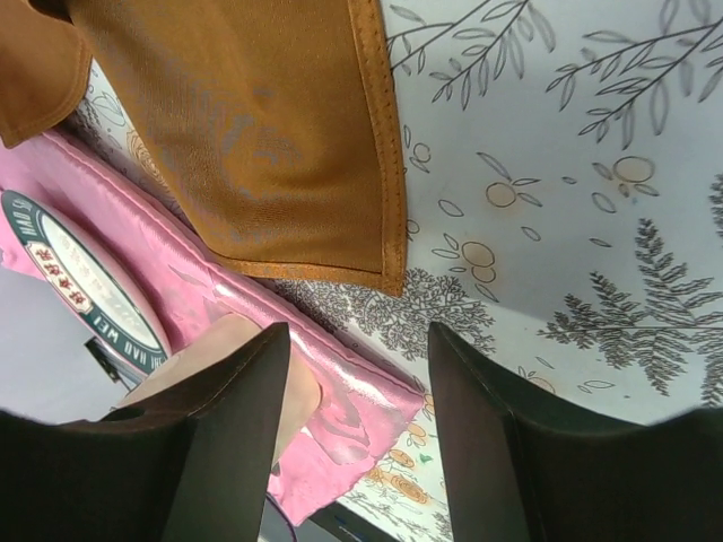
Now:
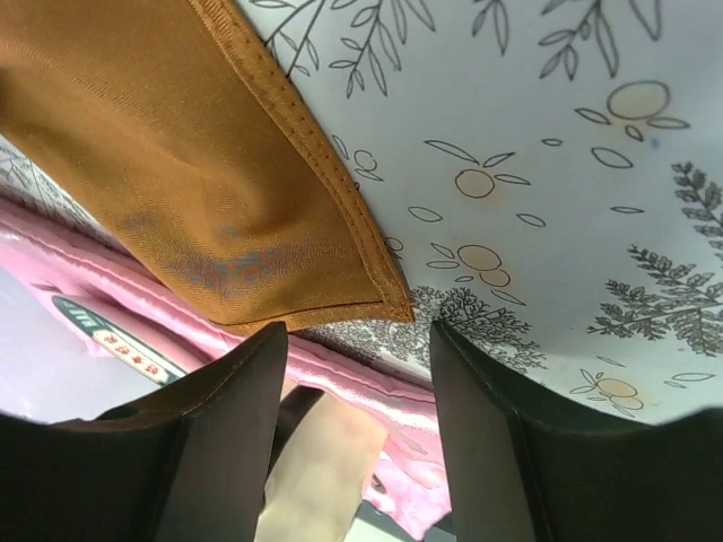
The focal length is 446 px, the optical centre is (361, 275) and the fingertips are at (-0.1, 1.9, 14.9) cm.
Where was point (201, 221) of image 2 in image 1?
[244, 160]
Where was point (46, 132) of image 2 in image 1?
[123, 34]
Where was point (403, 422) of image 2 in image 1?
[353, 387]
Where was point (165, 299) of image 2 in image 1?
[160, 222]
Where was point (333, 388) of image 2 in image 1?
[299, 343]
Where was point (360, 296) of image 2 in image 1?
[363, 263]
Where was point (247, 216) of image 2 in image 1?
[295, 168]
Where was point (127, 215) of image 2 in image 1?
[170, 133]
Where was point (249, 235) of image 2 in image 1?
[286, 184]
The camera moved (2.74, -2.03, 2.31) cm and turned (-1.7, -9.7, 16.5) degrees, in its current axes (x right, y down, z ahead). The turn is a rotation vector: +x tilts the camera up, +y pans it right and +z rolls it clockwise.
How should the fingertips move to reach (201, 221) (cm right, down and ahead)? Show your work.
Same point in image 1: (244, 160)
Lens distortion: small
Without the rotation = (244, 160) rotated by (1.7, 9.7, -16.5) degrees = (292, 177)
Parallax in x = 292 - 201 = 91 px
Pixels from centre = 292 - 361 = -69 px
Depth = (focal length * move right - pixels from centre * move ahead) / parallax = (446 * 2.74 - (-69) * 2.31) / 91 = (1222.04 - (-159.39)) / 91 = 1381.43 / 91 = 15.2 cm
Right of the camera = (x - centre x) * depth / focal length = (201 - 361) * 15.2 / 446 = -5.5 cm
Down from the camera = (y - centre y) * depth / focal length = (221 - 275) * 15.2 / 446 = -1.8 cm
From the fingertips = (right, down, depth) - fingertips = (-5.5, -1.8, 15.2) - (-0.1, 1.9, 14.9) = (-5.4, -3.7, 0.3) cm
Between the fingers? no
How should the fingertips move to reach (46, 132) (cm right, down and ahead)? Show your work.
Same point in image 1: (123, 34)
Lens distortion: small
Without the rotation = (123, 34) rotated by (1.7, 9.7, -16.5) degrees = (155, 100)
Parallax in x = 155 - 46 = 109 px
Pixels from centre = 155 - 361 = -206 px
Depth = (focal length * move right - pixels from centre * move ahead) / parallax = (446 * 2.74 - (-206) * 2.31) / 109 = (1222.04 - (-475.86)) / 109 = 1697.9 / 109 = 15.6 cm
Right of the camera ≈ -11.2 cm
Down from the camera ≈ -5.1 cm
From the fingertips = (right, down, depth) - fingertips = (-11.2, -5.1, 15.6) - (-0.1, 1.9, 14.9) = (-11.1, -7.0, 0.7) cm
Between the fingers? no
